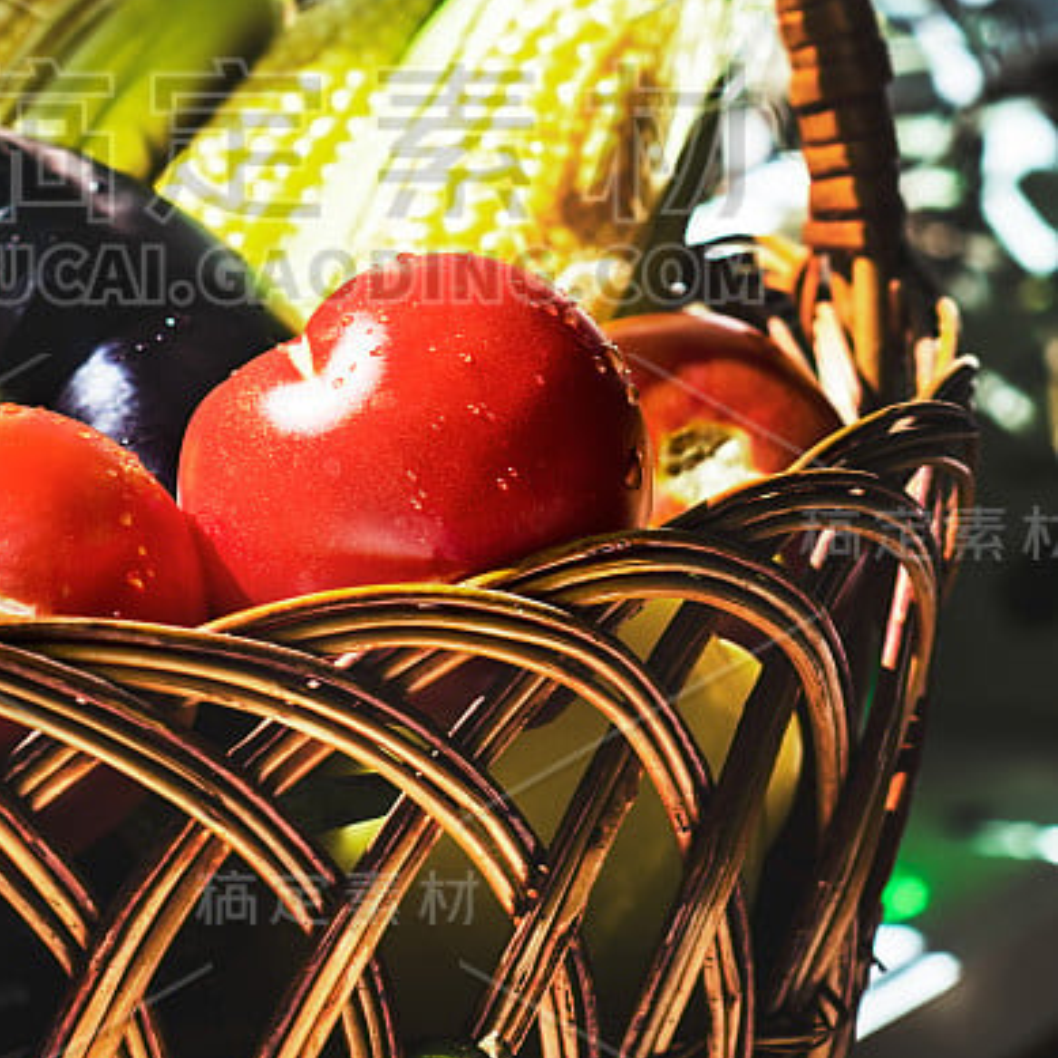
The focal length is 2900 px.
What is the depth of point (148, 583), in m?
0.447
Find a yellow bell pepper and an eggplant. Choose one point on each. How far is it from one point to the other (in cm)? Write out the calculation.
Yellow bell pepper: pixel (545, 798), depth: about 45.8 cm
Eggplant: pixel (25, 273), depth: about 57.1 cm
Offset in the image plane: about 12.3 cm
Depth offset = 57.1 - 45.8 = 11.3 cm
Total distance = sqrt(offset in the image plane^2 + depth offset^2) = sqrt(12.3^2 + 11.3^2) = 16.7 cm
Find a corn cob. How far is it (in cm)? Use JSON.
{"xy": [50, 44], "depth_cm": 74.3}
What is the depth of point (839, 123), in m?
0.564
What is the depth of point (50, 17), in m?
0.744
